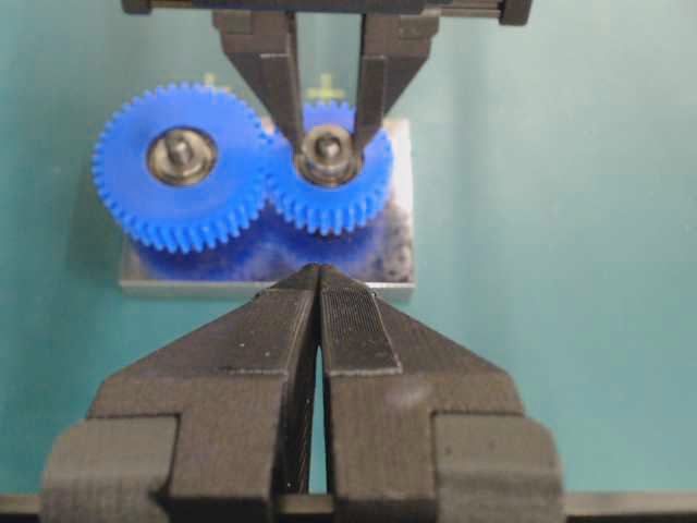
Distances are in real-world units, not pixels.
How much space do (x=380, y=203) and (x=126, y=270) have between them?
12.0cm

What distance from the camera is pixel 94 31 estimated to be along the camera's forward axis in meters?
0.393

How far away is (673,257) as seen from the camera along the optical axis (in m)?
0.337

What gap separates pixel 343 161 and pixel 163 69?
0.488ft

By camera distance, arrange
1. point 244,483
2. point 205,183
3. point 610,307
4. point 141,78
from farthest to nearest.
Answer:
point 141,78 → point 610,307 → point 205,183 → point 244,483

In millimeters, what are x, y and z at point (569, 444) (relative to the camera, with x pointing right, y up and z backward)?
(101, -81, -300)

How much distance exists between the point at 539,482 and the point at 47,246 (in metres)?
0.314

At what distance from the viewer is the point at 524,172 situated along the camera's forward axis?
0.356 meters

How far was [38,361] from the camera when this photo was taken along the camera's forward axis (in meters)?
0.314

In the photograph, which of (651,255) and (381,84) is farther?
(651,255)

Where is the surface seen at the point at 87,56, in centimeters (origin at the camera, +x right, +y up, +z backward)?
(-13.9, 11.2, -38.6)

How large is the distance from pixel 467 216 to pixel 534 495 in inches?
11.15

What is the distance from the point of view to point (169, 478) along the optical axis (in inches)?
2.73

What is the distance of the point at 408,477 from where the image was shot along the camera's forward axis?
7.0 centimetres

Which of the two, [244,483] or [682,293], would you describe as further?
[682,293]

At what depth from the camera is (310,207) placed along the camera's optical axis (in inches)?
11.35

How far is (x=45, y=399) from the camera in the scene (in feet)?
1.005

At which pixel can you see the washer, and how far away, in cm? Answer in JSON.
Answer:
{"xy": [328, 163], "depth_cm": 29.0}
